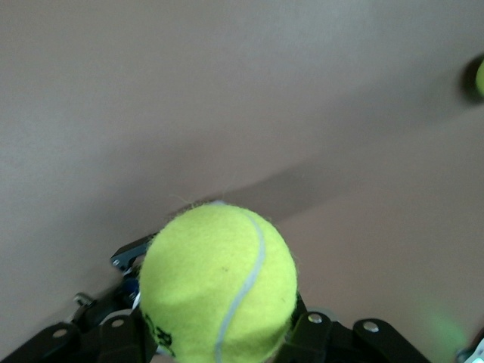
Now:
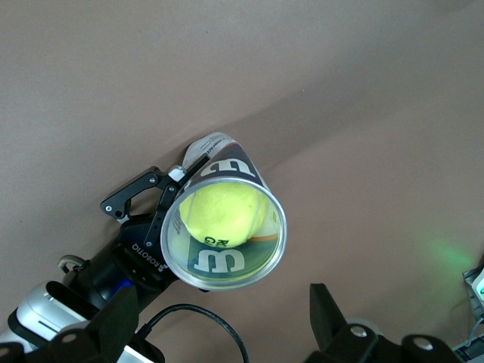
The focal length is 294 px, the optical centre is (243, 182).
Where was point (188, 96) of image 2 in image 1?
[195, 169]
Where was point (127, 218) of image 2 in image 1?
[129, 271]
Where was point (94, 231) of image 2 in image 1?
[106, 271]
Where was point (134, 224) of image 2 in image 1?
[133, 277]
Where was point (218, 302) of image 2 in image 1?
hidden
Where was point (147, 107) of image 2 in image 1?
[160, 176]
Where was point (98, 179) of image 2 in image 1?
[114, 229]
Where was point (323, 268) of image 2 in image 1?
hidden
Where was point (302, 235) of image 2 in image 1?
hidden
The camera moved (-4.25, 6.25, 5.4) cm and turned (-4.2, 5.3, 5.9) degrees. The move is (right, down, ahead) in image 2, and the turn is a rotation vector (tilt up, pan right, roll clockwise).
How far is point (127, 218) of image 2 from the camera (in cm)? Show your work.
Match in image 1: (129, 271)
Lens distortion: small
With the camera's turn undone = (129, 271) rotated by (4.2, -5.3, -5.9) degrees = (108, 264)
Disparity in y = 264 − 218 = 46 px
Pixels from centre = 264 − 182 = 82 px
Depth = (focal length × move down − pixels from centre × move ahead) / disparity = (294 × 6.25 − 82 × 5.4) / 46 = (1837.5 − 442.8) / 46 = 1394.7 / 46 = 30.3 cm
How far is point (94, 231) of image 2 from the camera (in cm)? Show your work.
Match in image 1: (106, 271)
Lens distortion: small
With the camera's turn undone = (106, 271) rotated by (4.2, -5.3, -5.9) degrees = (84, 267)
Disparity in y = 267 − 231 = 36 px
Pixels from centre = 267 − 182 = 85 px
Depth = (focal length × move down − pixels from centre × move ahead) / disparity = (294 × 6.25 − 85 × 5.4) / 36 = (1837.5 − 459) / 36 = 1378.5 / 36 = 38.3 cm
